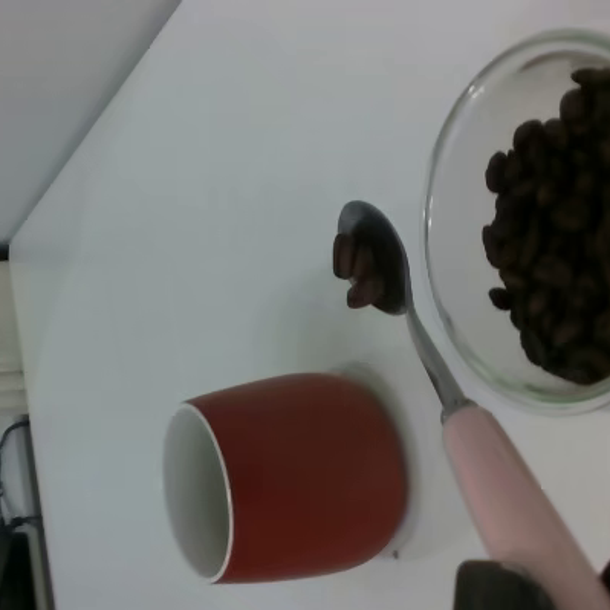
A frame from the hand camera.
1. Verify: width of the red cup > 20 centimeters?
no
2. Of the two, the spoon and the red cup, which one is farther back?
the red cup
